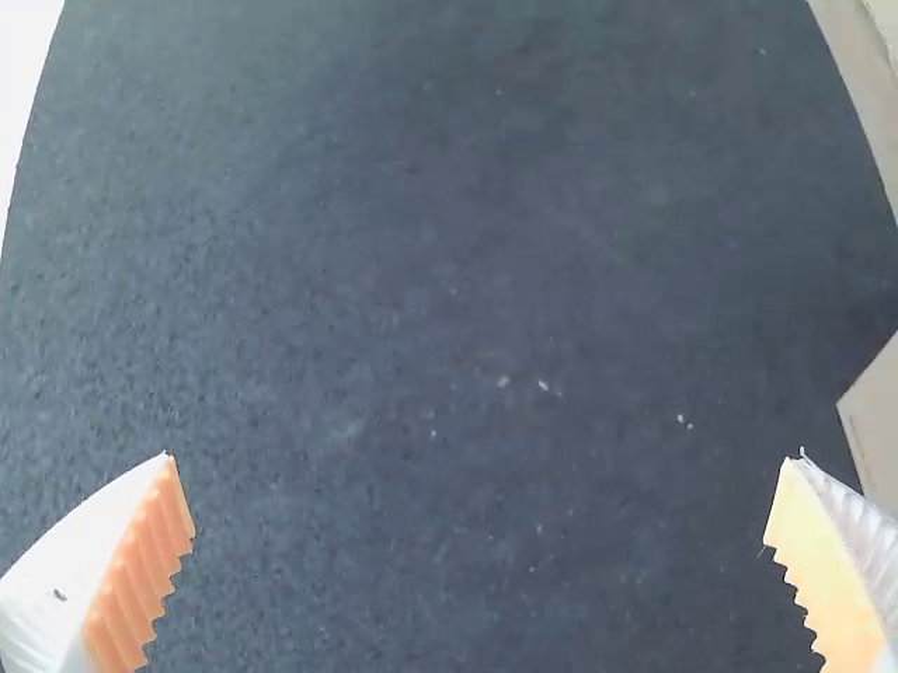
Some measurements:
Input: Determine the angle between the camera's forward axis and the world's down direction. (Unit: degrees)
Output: 26
